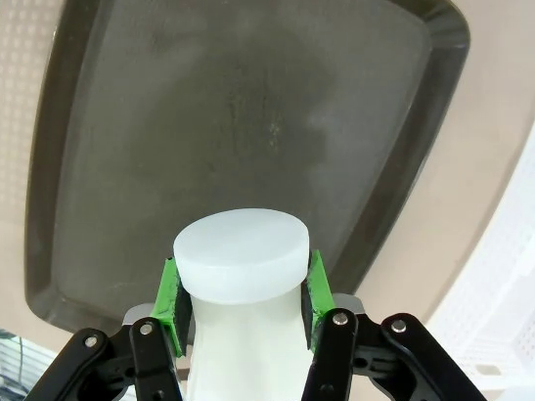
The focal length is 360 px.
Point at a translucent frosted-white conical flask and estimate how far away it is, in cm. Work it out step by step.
Position in the image: (242, 260)
Edge pixels: (194, 309), (301, 307)
Size in pixels = sqrt((301 - 194)^2 + (309 - 307)^2) = 107 px
True size ≈ 3.9 cm
Distance = focal length * true size / size in pixels = 360 * 3.9 / 107 = 13.1 cm
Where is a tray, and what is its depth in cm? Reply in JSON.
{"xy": [217, 82], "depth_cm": 24.5}
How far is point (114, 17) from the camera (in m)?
0.225
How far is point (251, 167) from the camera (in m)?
0.270
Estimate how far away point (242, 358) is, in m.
0.122
